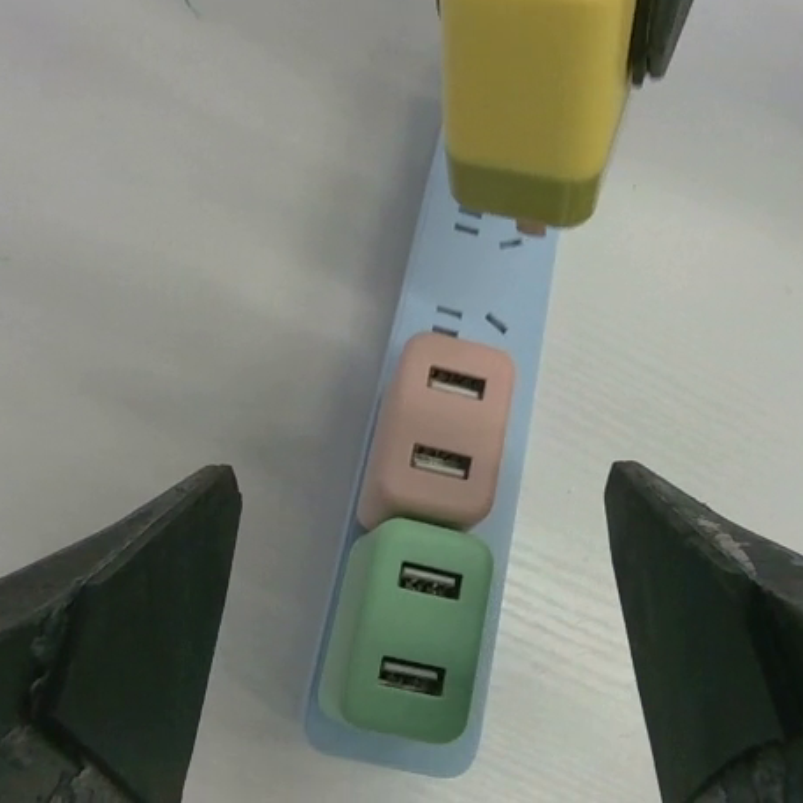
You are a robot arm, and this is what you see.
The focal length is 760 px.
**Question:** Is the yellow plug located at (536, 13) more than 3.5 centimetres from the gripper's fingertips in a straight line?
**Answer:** yes

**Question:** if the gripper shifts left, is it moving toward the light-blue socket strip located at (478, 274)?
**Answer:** no

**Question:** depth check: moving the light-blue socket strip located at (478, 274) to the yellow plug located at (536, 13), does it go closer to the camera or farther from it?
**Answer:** closer

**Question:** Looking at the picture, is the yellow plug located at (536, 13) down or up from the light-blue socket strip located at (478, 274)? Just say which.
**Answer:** up

